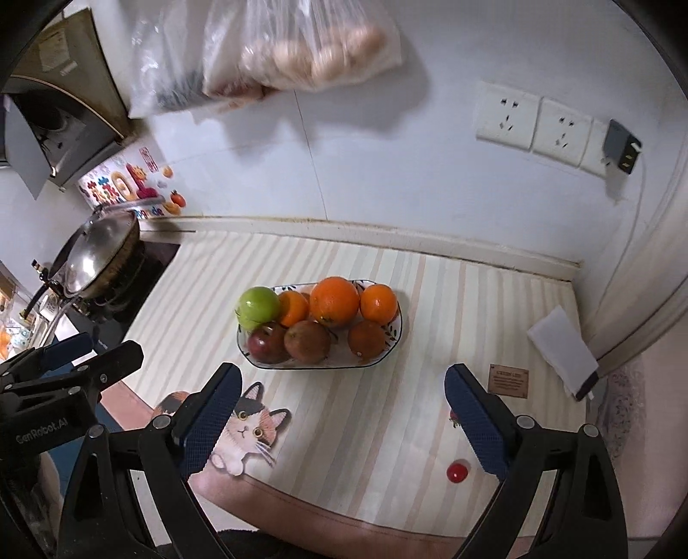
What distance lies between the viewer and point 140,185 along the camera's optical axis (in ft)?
1.94

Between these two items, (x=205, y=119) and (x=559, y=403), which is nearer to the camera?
(x=559, y=403)

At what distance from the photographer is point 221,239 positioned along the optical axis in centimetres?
63.8

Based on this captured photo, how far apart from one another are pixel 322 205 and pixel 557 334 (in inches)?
19.97

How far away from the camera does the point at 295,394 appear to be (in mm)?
388

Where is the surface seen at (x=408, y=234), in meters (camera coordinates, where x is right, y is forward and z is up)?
(0.126, 0.491, 0.111)

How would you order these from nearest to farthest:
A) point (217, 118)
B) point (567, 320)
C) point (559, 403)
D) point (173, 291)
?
point (559, 403) → point (567, 320) → point (217, 118) → point (173, 291)

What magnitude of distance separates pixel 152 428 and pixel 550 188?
50.5 cm

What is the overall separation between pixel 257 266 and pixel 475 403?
53.8 centimetres

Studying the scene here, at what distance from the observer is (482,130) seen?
0.922ft

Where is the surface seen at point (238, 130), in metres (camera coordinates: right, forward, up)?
(-0.192, 0.396, 0.296)

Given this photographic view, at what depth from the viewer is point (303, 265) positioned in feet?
1.76

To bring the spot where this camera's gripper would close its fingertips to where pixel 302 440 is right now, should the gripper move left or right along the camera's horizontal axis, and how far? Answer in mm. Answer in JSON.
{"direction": "left", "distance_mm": 60}

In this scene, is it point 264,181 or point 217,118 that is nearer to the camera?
point 217,118

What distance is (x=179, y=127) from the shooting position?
1.312 feet

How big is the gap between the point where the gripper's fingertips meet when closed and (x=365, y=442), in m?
0.27

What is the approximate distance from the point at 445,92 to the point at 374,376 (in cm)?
42.1

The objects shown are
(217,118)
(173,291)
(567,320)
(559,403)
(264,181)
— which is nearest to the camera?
(559,403)

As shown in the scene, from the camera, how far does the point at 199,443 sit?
0.07 metres

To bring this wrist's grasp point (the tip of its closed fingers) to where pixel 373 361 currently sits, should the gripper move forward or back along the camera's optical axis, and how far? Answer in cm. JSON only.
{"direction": "forward", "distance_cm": 24.8}

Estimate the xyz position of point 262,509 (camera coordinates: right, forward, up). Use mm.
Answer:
(-118, 281, -318)

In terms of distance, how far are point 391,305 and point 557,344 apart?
0.31 m

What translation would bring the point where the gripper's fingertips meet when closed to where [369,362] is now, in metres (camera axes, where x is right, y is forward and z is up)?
(0.037, 0.249, -0.066)

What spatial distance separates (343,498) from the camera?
28.6cm

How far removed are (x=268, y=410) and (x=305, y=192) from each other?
1.310 ft

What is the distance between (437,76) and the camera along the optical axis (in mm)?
242
